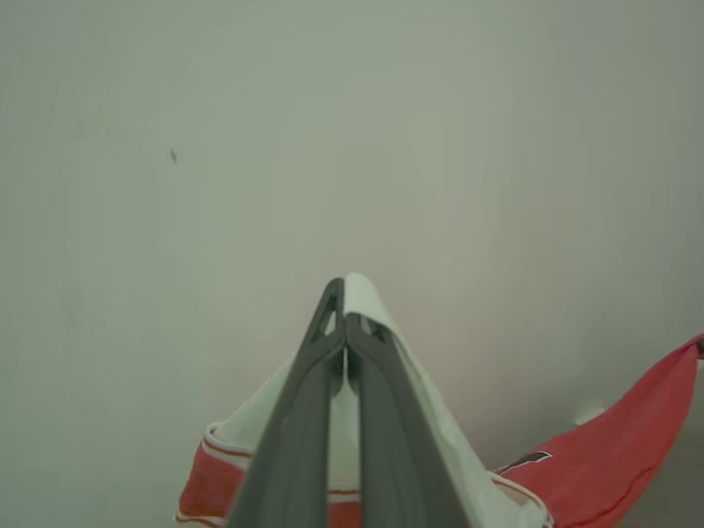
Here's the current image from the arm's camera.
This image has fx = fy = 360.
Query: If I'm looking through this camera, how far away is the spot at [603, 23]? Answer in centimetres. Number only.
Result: 44.6
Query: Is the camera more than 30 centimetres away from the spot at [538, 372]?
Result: Yes
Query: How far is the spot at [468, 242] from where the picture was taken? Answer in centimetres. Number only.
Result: 42.4
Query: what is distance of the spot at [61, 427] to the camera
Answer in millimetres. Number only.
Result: 279
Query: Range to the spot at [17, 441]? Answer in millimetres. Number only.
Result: 267
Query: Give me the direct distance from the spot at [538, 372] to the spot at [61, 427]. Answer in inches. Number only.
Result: 22.8
